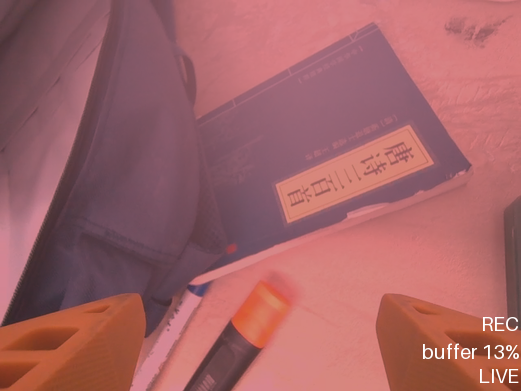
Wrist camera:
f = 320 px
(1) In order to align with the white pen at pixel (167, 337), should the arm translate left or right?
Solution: left
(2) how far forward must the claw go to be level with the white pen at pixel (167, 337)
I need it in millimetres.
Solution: 85 millimeters
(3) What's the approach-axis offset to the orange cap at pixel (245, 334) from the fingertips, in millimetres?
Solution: 70 millimeters
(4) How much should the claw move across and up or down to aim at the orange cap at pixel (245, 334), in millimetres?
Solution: left: 10 millimeters, then down: 96 millimeters
